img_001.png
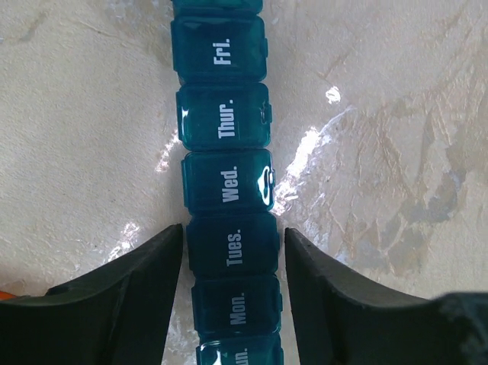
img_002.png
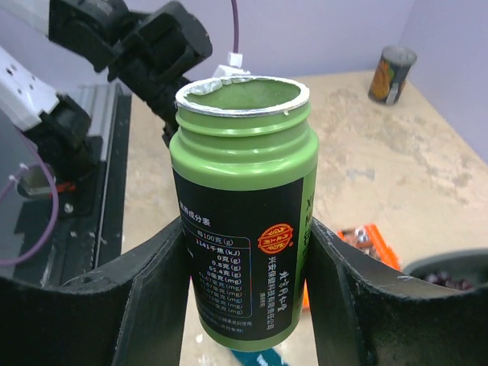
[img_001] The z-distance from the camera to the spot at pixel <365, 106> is 161 mm.
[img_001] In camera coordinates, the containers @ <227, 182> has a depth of 129 mm.
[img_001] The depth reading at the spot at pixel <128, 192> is 147 mm.
